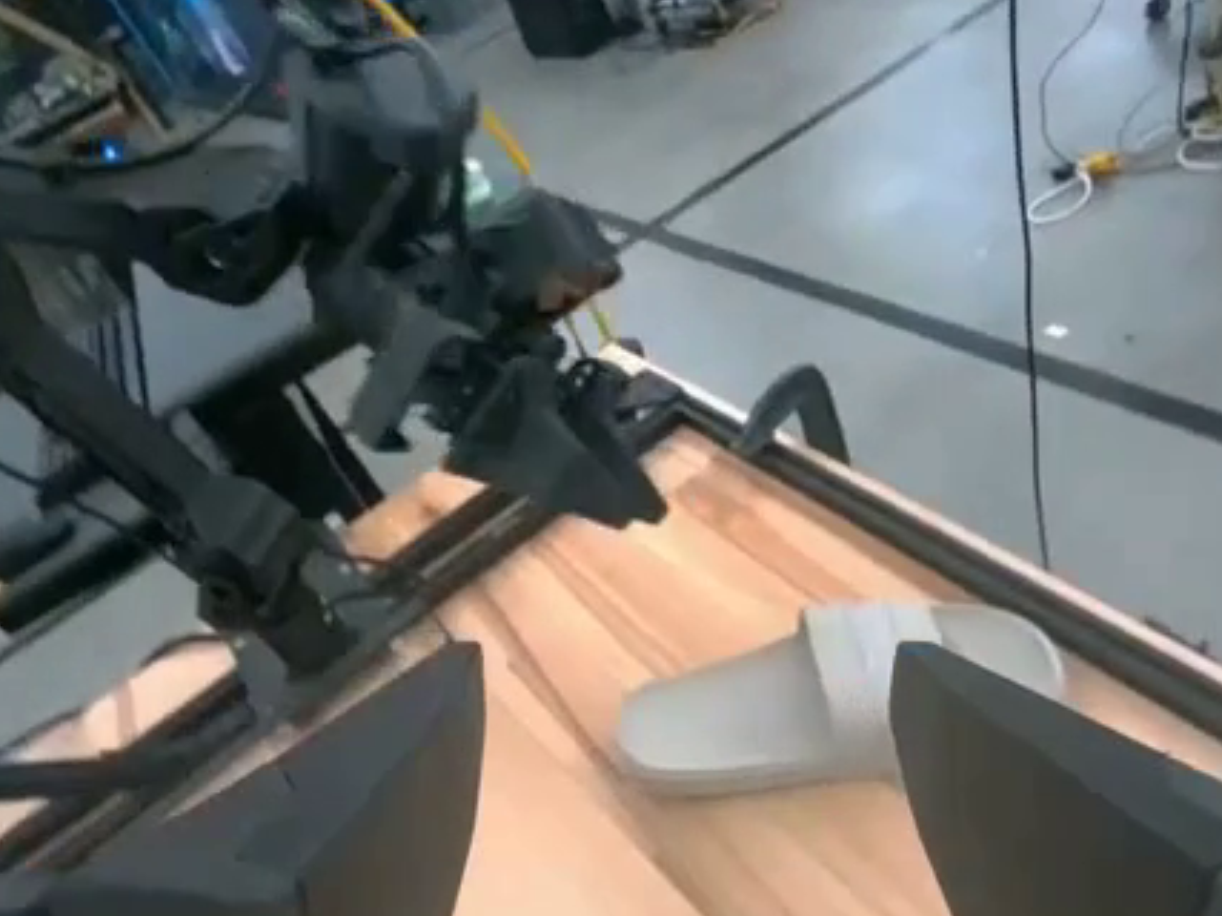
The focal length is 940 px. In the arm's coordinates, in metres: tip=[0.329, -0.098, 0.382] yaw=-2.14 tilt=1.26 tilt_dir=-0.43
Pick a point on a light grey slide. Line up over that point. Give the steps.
Light grey slide: at (837, 702)
Going straight down, the gripper lands: below the image
Error right in the image ≈ -0.025 m
Error up in the image ≈ 0.254 m
Image right, in the arm's axes = (cos(yaw), sin(yaw)) = (cos(-2.14), sin(-2.14)) = (-0.539, -0.842)
Image up, in the arm's axes = (-sin(yaw), cos(yaw)) = (0.842, -0.539)
Move = error right · image right + error up · image up = -0.025 · (-0.539, -0.842) + 0.254 · (0.842, -0.539) = (0.227, -0.116) m
Target = tip + move = (0.329, -0.098) + (0.227, -0.116) = (0.556, -0.214) m
Distance to move = √(0.227² + (-0.116)²) = 0.255 m
Lined up already (within 0.02 m)? 0.255 ≥ 0.02, so no
